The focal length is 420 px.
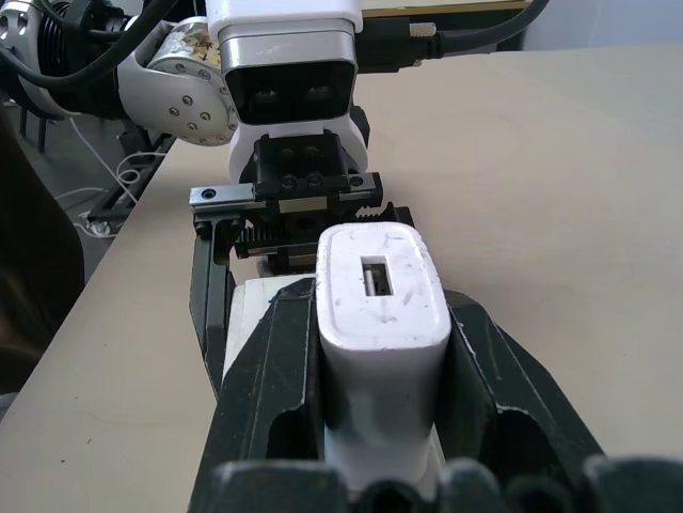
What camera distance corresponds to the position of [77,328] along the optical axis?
0.748ft

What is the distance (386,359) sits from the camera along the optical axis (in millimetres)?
69

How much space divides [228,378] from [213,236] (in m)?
0.102

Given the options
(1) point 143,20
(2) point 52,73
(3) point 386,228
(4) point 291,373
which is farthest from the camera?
(2) point 52,73

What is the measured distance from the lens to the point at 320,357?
0.072 m

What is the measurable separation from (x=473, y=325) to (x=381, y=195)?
0.095 m

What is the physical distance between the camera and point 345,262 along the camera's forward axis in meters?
0.083

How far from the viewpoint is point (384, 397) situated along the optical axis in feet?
0.241

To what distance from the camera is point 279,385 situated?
0.198 ft

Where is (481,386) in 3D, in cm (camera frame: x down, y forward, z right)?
(1.9, 6.2, 2.2)

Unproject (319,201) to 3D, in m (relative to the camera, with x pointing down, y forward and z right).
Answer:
(-0.020, 0.159, -0.006)

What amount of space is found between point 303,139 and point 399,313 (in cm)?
11.2

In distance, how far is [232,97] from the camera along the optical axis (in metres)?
0.139

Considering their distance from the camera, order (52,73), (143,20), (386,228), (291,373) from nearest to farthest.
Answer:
(291,373), (386,228), (143,20), (52,73)

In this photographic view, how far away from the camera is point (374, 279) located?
0.083 metres

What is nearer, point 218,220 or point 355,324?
point 355,324

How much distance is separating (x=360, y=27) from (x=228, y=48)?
40 mm

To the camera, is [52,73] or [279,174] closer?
[279,174]

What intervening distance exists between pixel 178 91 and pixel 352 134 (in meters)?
0.112

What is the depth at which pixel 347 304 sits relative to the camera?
7.4cm

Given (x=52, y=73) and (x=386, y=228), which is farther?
(x=52, y=73)

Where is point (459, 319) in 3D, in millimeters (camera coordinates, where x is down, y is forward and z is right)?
(11, 75, 22)

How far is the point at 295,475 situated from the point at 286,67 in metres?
0.110
